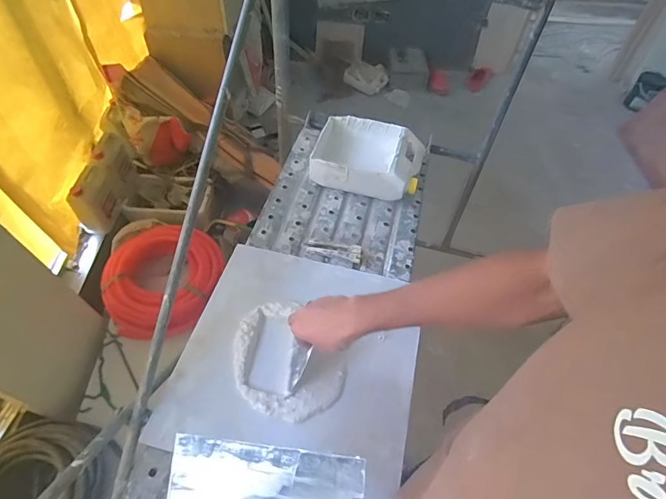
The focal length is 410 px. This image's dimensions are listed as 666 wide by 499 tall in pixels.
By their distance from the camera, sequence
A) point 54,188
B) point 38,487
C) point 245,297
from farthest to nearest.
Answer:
point 54,188 > point 38,487 > point 245,297

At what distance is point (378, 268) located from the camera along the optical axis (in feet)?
2.959

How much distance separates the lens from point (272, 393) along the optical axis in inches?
28.37

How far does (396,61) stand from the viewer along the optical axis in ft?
8.255

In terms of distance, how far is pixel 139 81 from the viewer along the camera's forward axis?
5.578ft

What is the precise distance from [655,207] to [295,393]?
57.9cm

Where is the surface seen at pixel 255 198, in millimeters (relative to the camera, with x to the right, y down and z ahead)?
(-356, -235, 1896)

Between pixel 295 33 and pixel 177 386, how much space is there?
222.9cm

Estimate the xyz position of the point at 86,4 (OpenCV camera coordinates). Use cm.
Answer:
(-95.2, -94.4, 159.3)

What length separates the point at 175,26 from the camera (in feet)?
5.810

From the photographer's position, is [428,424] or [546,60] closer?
[428,424]

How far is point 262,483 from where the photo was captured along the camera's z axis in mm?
490

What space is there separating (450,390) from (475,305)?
1218 mm

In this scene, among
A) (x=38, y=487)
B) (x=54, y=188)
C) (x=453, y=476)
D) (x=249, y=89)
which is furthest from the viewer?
(x=249, y=89)

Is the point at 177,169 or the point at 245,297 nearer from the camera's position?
the point at 245,297

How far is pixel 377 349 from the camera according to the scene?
0.739 metres

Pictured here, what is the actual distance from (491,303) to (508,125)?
5.426ft

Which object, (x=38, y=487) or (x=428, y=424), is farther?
(x=428, y=424)

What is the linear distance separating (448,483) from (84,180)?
5.017 ft

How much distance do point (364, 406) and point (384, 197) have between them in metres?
0.501

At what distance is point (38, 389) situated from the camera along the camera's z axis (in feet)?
3.967

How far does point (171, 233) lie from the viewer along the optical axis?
58.35 inches

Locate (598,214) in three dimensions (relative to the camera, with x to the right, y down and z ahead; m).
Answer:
(0.264, -0.035, 0.410)
